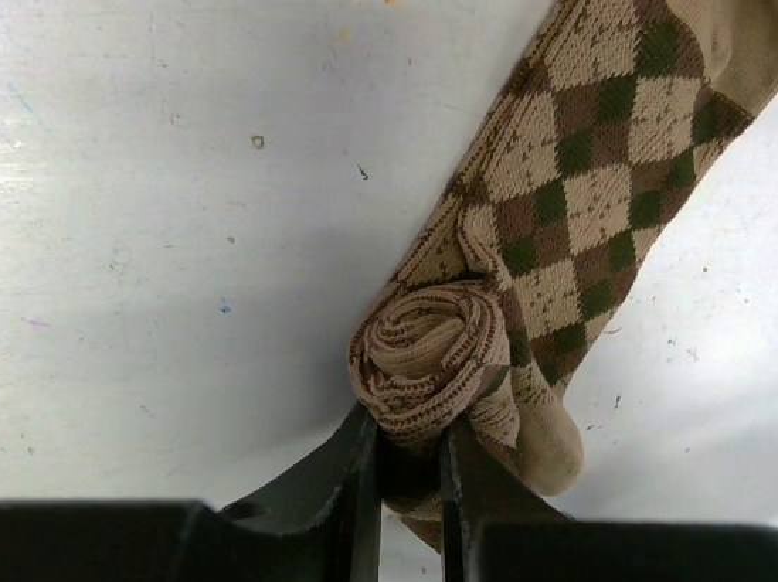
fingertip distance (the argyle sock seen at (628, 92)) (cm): 10.5
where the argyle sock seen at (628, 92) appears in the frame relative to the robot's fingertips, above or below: above
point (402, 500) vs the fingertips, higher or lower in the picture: lower
